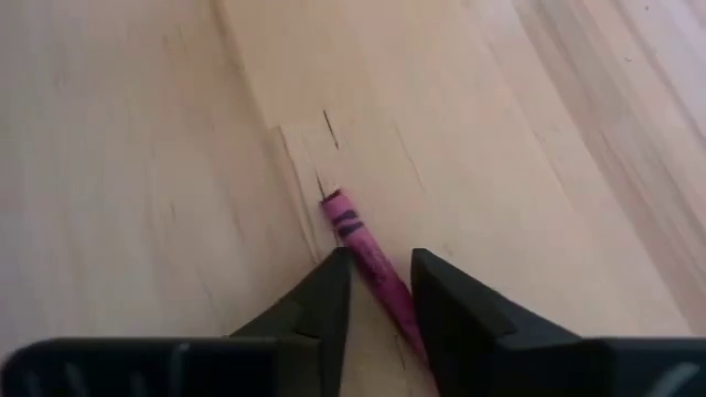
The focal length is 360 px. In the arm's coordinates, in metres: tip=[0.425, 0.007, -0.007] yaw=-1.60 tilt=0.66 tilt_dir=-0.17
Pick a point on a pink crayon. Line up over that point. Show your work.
Pink crayon: pixel (367, 255)
Spot straight below the gripper: (385, 261)
Gap right in the picture ≈ -0.006 m
Gap up in the picture ≈ 0.002 m
Picture right, in the arm's axes = (cos(yaw), sin(yaw)) = (cos(-1.60), sin(-1.60)) = (-0.029, -1.000)
Picture up, in the arm's axes = (-sin(yaw), cos(yaw)) = (1.000, -0.029)
Move = gap right × picture right + gap up × picture up = -0.006 × (-0.029, -1.000) + 0.002 × (1.000, -0.029) = (0.002, 0.006) m
New position = tip + move = (0.425, 0.007) + (0.002, 0.006) = (0.427, 0.013) m
Distance to move = √(0.002² + 0.006²) = 0.006 m
Lined up to begin with (within 0.02 m)? 0.006 < 0.02, so yes
